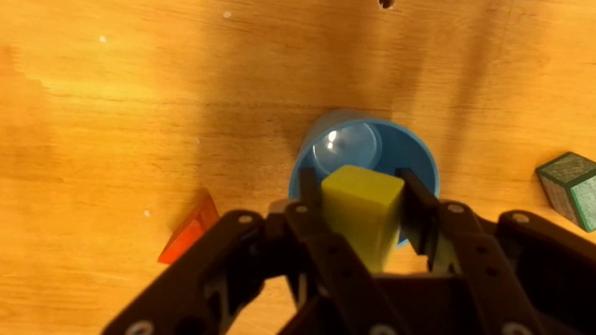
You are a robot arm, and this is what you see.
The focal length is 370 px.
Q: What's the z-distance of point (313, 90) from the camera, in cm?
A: 26.3
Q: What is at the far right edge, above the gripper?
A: A green block
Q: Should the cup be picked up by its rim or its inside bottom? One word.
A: Rim
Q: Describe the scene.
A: A black gripper holds a yellow block over a blue cup on a wooden surface. A red-orange block lies to the left, and a green block sits at the right edge.
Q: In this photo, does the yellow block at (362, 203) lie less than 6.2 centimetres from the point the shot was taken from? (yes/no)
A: no
